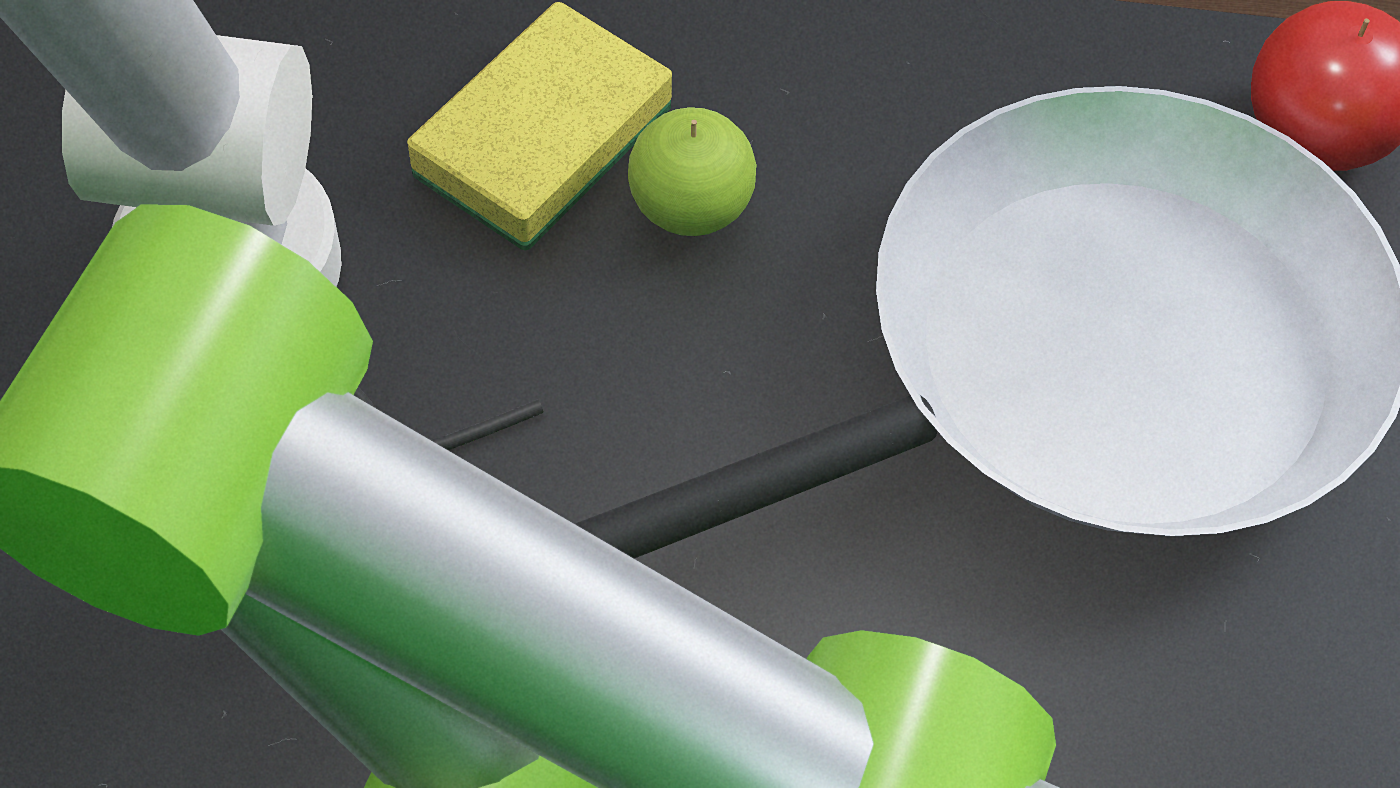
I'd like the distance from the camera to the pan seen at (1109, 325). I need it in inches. 39.5in from the camera.
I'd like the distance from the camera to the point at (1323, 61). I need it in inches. 39.5in from the camera.
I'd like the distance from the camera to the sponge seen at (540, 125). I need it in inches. 40.4in from the camera.
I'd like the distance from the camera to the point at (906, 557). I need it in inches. 37.2in from the camera.
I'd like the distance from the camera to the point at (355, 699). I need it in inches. 24.7in from the camera.
